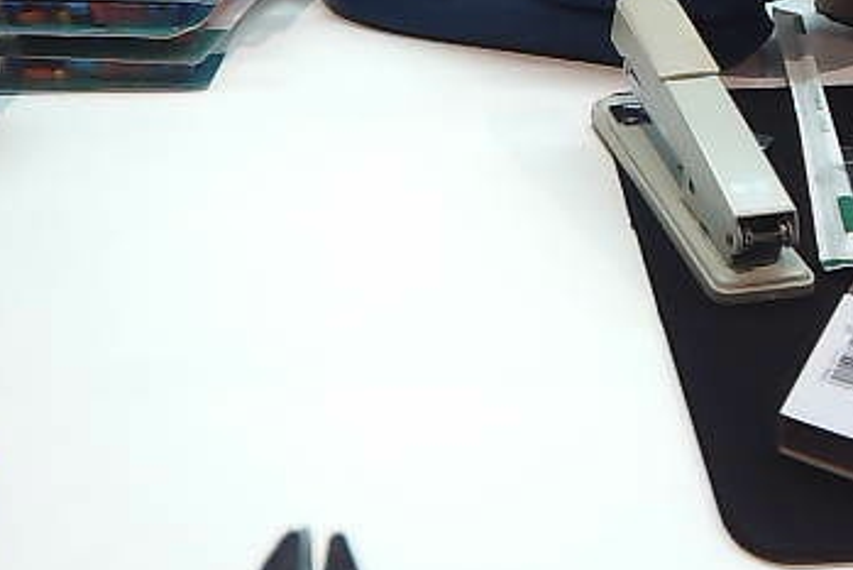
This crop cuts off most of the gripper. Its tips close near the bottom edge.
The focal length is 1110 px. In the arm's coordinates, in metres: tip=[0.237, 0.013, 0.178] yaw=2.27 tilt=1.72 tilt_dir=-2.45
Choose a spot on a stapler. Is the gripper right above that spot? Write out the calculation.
Stapler: pixel (697, 145)
Spot straight below the gripper: below the picture
Offset right in the picture ~ 0.100 m
Offset up in the picture ~ 0.300 m
Picture right, in the arm's axes = (cos(yaw), sin(yaw)) = (cos(2.27), sin(2.27)) = (-0.644, 0.765)
Picture up, in the arm's axes = (-sin(yaw), cos(yaw)) = (-0.765, -0.644)
Move = offset right * picture right + offset up * picture up = 0.100 * (-0.644, 0.765) + 0.300 * (-0.765, -0.644) = (-0.294, -0.117) m
New position = tip + move = (0.237, 0.013) + (-0.294, -0.117) = (-0.057, -0.104) m
Distance to move = sqrt((-0.294)**2 + (-0.117)**2) = 0.316 m
Lined up (within 0.02 m)? 0.316 >= 0.02, so no
